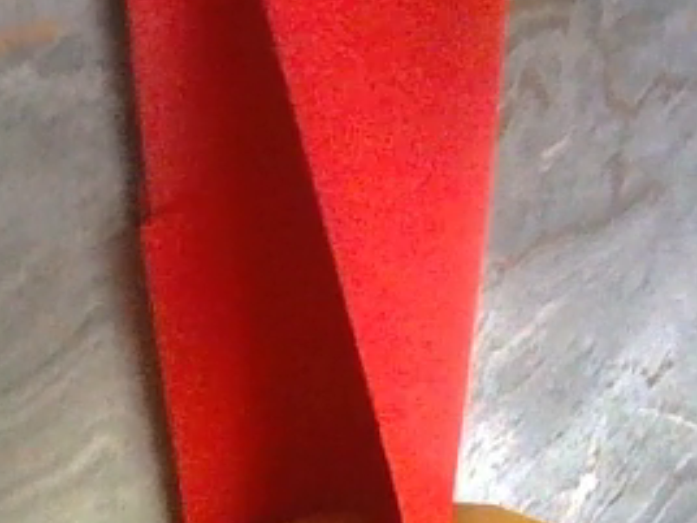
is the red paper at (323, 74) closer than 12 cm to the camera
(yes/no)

Yes

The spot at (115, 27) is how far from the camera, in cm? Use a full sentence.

Measured from the camera, the spot at (115, 27) is 6.2 cm away.

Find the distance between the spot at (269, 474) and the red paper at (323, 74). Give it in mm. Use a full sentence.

The direct distance between the spot at (269, 474) and the red paper at (323, 74) works out to 32 mm.

